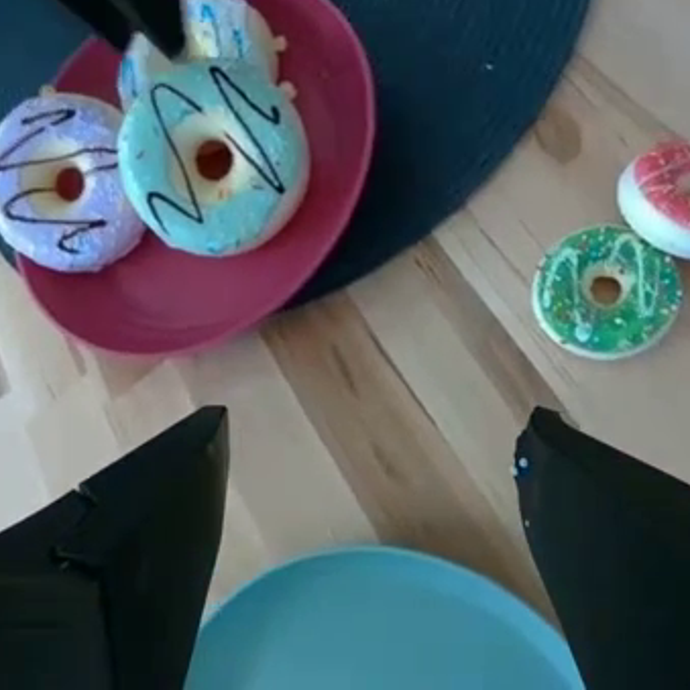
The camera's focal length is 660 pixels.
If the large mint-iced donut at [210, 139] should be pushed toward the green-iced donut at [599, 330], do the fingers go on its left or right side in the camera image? left
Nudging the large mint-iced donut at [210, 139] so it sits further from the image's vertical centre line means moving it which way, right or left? left
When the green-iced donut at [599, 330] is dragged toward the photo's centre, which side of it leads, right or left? left
